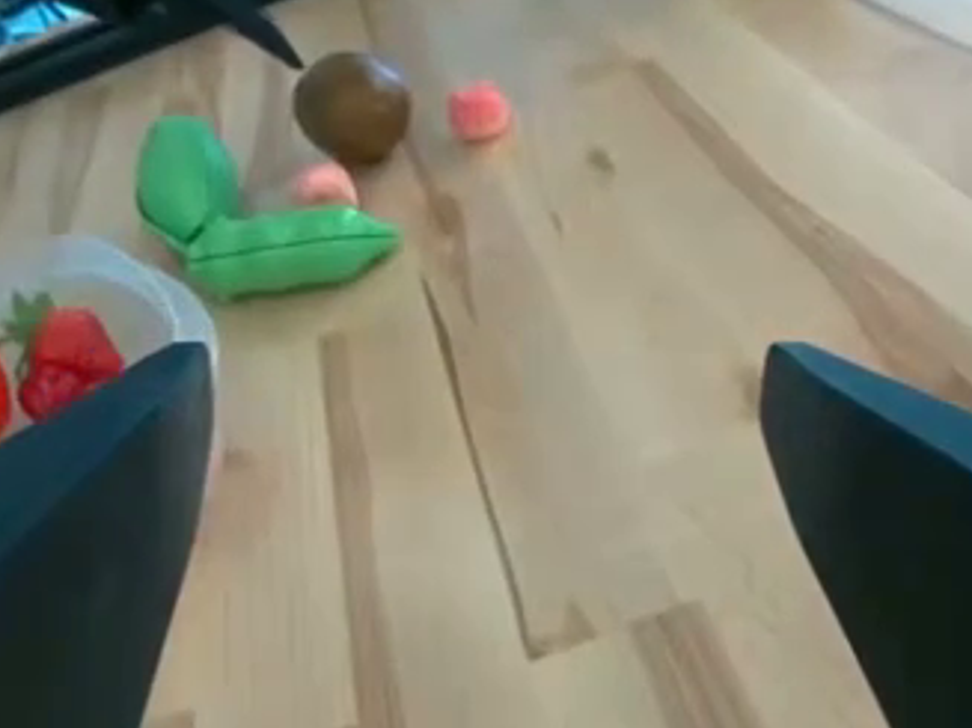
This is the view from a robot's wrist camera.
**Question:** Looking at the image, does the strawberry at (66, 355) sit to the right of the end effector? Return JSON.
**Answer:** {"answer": false}

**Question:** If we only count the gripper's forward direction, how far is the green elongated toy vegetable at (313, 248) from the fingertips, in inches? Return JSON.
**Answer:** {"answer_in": 10.0}

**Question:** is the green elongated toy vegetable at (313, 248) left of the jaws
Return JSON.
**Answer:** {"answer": true}

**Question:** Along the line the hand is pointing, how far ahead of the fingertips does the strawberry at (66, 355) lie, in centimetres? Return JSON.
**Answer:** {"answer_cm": 22.8}

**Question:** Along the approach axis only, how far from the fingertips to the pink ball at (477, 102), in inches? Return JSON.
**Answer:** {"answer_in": 12.7}

